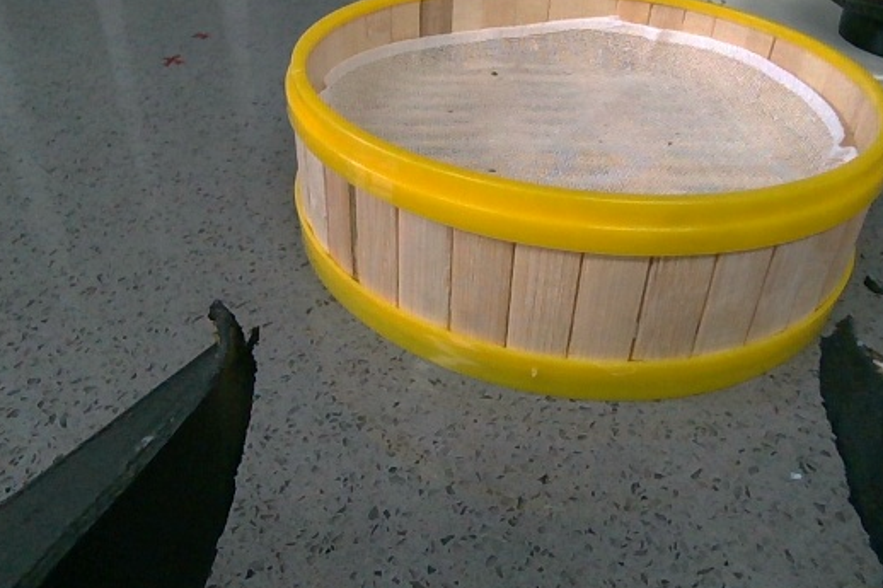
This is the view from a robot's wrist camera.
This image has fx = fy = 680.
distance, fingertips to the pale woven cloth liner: 232 millimetres
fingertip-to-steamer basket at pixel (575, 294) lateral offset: Right: 19 millimetres
